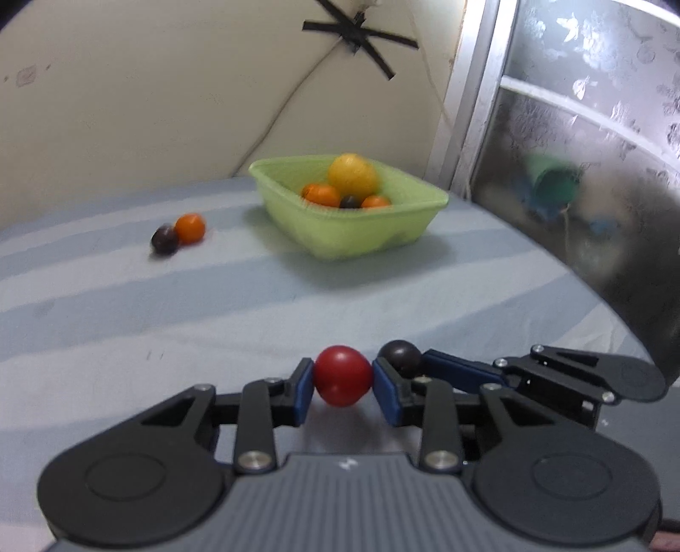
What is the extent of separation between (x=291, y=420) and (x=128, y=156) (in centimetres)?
43.4

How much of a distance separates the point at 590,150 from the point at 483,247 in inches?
12.47

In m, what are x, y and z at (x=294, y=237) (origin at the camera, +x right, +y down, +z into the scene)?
(-0.050, -0.051, 0.292)

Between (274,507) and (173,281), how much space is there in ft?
0.71

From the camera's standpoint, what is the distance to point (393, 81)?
18.61 inches

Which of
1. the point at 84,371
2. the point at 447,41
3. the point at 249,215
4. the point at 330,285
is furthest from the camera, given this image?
the point at 447,41

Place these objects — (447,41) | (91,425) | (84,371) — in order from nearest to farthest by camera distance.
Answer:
(91,425) → (84,371) → (447,41)

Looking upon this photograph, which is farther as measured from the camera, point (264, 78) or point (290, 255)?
point (264, 78)

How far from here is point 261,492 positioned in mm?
50

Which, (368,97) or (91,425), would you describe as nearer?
(91,425)

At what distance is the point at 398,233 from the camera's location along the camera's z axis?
289 mm

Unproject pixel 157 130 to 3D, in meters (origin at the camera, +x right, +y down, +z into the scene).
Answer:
(-0.260, -0.222, 0.335)

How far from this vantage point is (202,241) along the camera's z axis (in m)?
0.27

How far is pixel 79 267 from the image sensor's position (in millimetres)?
210

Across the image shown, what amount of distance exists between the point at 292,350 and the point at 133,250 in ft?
0.61

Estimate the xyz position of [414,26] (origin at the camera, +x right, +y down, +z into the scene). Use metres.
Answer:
(0.119, -0.477, 0.411)

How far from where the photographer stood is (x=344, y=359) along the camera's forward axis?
13.7cm

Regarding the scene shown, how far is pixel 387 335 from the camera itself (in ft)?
0.70

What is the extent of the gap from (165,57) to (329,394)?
0.44 meters

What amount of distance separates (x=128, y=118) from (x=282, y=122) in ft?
0.77

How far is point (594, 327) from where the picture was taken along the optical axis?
0.887 ft

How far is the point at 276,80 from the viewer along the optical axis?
38.1 centimetres

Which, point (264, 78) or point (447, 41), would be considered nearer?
point (264, 78)
